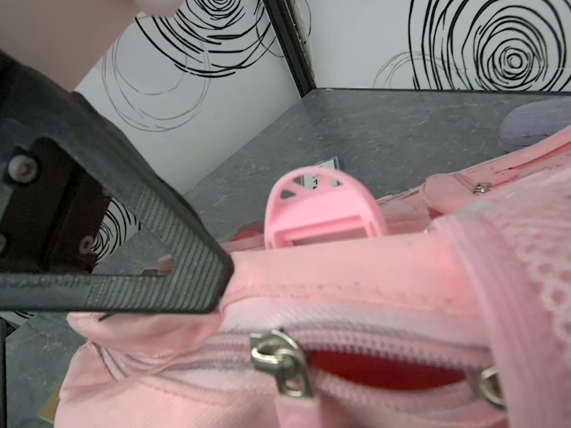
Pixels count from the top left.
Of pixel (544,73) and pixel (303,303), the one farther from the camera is pixel (544,73).
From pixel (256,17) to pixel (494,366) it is 838 mm.
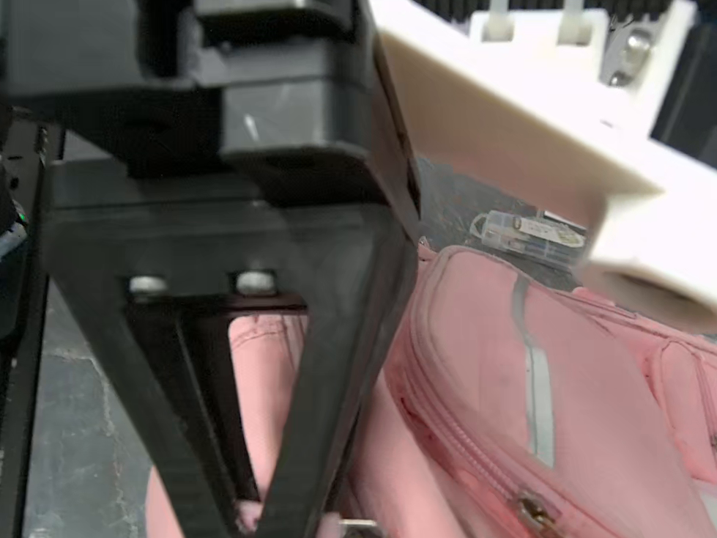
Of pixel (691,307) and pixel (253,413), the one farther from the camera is pixel (253,413).
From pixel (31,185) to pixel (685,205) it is 476 mm.
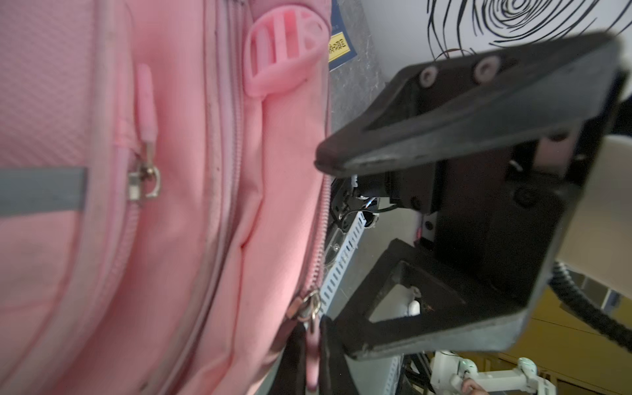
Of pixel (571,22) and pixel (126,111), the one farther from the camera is pixel (571,22).
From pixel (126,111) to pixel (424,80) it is 110 mm.
